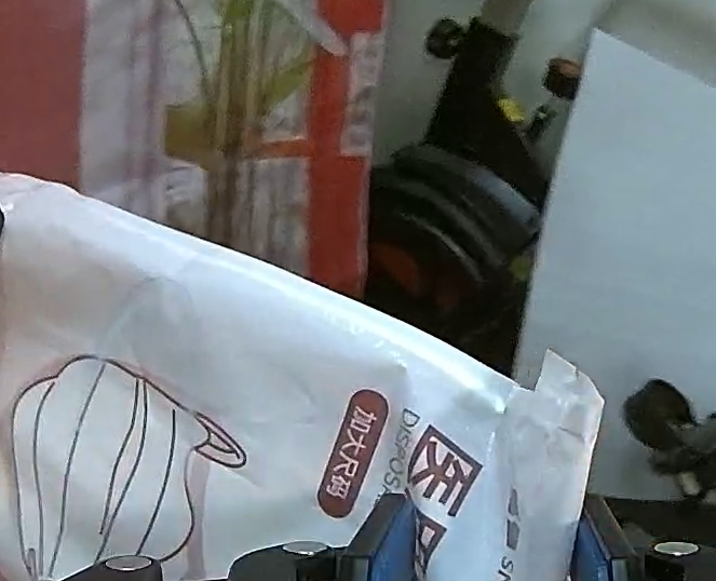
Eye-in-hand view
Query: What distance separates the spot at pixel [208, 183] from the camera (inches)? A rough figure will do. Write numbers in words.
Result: Thirty-three inches
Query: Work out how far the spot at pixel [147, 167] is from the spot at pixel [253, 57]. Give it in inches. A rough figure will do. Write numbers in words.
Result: Six inches
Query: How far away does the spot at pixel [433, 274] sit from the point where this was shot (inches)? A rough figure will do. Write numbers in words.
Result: Forty-three inches
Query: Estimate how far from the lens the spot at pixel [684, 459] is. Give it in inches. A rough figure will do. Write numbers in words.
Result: Twenty-nine inches
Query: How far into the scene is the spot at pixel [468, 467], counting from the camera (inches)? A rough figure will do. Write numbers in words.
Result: Five inches
